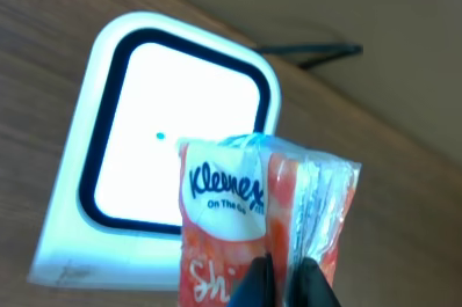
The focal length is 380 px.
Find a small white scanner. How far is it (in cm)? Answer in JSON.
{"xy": [179, 85], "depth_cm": 16.3}
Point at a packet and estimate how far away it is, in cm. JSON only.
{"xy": [246, 227], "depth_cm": 10.6}
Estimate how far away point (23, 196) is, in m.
0.190
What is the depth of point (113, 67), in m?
0.148
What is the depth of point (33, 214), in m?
0.191
